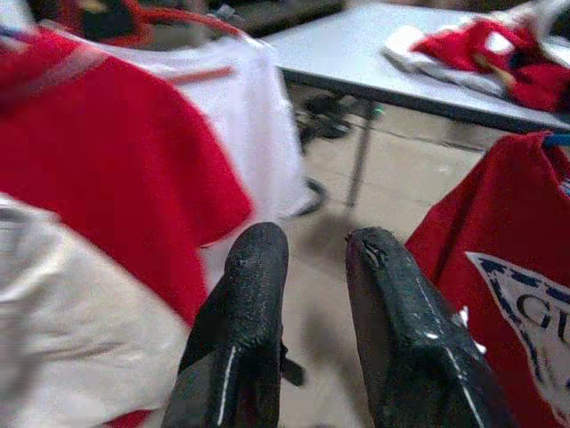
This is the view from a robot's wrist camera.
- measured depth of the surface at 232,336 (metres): 0.06
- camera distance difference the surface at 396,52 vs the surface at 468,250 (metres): 0.18
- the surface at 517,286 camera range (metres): 0.38
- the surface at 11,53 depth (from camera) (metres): 0.29
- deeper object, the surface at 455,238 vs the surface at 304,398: surface at 304,398
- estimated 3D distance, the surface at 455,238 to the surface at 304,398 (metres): 0.65
